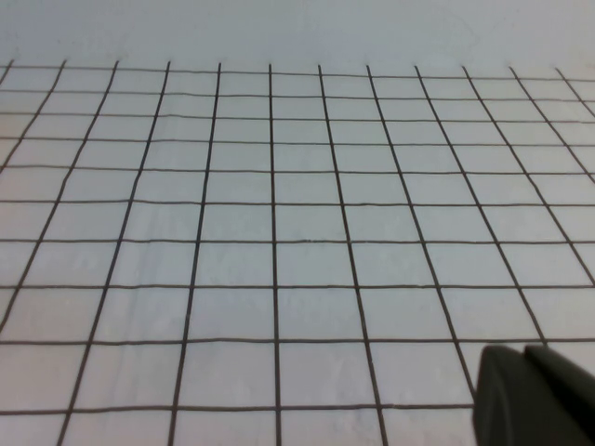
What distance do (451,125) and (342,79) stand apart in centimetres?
10.4

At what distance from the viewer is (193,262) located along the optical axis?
0.324m

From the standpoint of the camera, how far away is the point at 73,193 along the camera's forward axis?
362 mm

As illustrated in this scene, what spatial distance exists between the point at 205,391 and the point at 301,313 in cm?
6.6

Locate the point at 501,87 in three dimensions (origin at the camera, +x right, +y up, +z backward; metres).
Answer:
(0.181, 0.122, -0.486)

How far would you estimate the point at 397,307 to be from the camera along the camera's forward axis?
308 mm

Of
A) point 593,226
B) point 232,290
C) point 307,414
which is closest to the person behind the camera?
point 307,414

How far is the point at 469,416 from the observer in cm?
26.4

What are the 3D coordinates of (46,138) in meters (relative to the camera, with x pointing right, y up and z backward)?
(-0.173, 0.064, -0.402)

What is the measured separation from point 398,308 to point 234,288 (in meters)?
0.091

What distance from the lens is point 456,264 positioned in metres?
0.334

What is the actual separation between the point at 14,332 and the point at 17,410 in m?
0.045

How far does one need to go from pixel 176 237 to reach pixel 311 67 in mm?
233

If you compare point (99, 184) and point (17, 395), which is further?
point (99, 184)

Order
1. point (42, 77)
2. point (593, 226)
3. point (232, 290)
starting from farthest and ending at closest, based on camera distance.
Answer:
point (42, 77) → point (593, 226) → point (232, 290)

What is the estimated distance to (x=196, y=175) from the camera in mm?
382

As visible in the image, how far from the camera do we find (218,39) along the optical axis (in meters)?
0.483

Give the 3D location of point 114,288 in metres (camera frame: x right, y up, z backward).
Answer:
(-0.096, -0.032, -0.308)

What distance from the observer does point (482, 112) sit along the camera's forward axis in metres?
0.456

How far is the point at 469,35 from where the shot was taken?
493 mm

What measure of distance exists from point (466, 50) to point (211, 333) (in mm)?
359

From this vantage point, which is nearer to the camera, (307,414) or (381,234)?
(307,414)

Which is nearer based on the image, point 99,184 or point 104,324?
point 104,324
